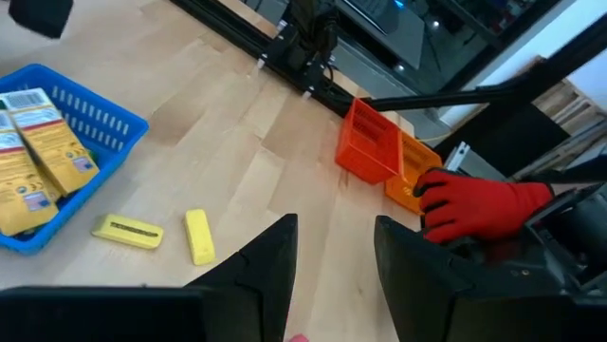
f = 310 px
What would the coordinates of the yellow labelled pack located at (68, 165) be in the camera's reference frame (x right, y up, z backward), in meters?
(-0.217, 0.008, -0.278)
